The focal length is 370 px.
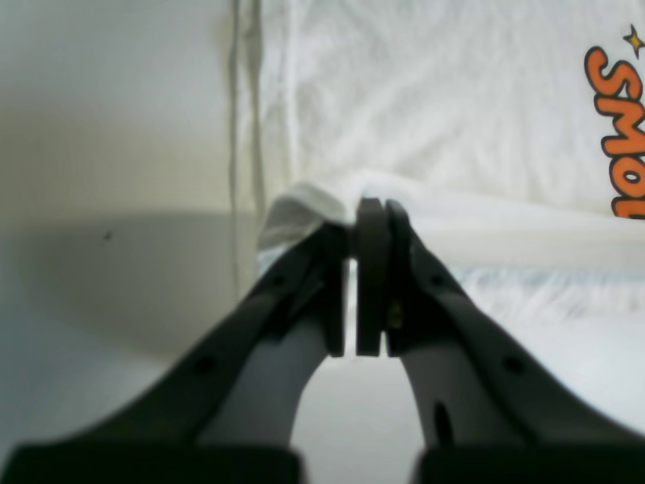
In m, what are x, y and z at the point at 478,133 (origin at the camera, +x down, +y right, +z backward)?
(-0.068, 0.098, -0.219)

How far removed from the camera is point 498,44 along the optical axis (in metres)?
0.234

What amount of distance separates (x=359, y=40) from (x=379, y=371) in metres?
0.179

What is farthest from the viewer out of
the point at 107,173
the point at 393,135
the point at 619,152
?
the point at 619,152

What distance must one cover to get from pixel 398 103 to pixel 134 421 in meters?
0.196

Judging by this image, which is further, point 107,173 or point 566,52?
point 566,52

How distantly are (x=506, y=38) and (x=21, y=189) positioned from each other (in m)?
0.281

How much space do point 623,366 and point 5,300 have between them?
332 millimetres

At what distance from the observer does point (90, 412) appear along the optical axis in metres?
0.147

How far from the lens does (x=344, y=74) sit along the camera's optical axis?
198 millimetres

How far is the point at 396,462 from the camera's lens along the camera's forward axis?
17.3cm

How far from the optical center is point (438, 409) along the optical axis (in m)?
0.079

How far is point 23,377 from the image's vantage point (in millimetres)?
144

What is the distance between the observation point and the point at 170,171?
168mm

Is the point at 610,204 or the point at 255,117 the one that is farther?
the point at 610,204

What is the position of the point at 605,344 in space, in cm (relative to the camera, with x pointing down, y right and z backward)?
(6.7, 18.5, -21.8)

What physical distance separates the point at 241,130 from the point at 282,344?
127mm

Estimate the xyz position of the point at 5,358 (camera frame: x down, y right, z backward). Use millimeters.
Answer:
(42, -114, -144)

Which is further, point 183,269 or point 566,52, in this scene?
point 566,52

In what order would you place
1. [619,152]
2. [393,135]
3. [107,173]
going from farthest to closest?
[619,152] → [393,135] → [107,173]

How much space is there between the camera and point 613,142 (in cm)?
24.9

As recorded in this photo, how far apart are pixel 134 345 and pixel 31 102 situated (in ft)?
0.346

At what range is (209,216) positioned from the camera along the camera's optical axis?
0.169m
